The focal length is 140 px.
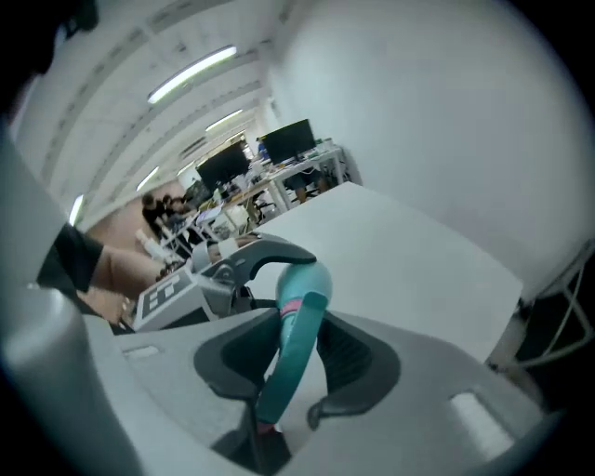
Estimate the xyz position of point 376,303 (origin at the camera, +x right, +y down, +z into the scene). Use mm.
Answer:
(153, 127, 246)

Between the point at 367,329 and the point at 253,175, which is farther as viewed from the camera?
the point at 253,175

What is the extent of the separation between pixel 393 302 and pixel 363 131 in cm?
147.0

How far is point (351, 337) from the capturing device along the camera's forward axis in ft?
0.218

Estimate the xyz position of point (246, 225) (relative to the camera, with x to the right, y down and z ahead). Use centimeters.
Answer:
(-74.8, -20.2, 194.7)

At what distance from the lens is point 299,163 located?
4.751ft

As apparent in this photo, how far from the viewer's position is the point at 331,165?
1601 mm

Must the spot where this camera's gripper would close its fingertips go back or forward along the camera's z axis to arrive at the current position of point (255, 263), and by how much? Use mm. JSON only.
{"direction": "forward", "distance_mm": 44}

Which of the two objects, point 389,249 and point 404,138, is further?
point 404,138

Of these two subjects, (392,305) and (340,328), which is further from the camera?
(392,305)

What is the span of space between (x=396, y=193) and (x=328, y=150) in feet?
2.864

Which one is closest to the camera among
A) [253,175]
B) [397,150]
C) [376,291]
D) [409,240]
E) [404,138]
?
[376,291]

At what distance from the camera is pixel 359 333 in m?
0.067

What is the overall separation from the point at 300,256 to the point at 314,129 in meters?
2.266

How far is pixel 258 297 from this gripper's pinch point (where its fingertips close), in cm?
29.7

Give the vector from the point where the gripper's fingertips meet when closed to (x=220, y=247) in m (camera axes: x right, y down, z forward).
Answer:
(-0.087, -0.043, 0.050)

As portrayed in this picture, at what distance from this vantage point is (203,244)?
0.503 feet

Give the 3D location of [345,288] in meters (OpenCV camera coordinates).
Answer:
(0.103, 0.109, 0.296)

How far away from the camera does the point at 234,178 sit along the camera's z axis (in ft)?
4.762

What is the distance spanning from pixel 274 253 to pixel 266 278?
10.77 inches

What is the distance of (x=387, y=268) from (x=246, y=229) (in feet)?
6.106

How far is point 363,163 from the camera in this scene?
134.2 centimetres

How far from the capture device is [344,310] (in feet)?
0.858

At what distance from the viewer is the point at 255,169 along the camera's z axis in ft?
4.635

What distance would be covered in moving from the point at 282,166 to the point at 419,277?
1.674 m

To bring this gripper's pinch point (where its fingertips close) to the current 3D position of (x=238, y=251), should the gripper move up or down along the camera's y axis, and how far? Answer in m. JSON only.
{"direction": "up", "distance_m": 0.041}

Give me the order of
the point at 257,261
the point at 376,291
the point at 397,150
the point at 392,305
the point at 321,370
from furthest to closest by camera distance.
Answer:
the point at 397,150, the point at 376,291, the point at 392,305, the point at 321,370, the point at 257,261
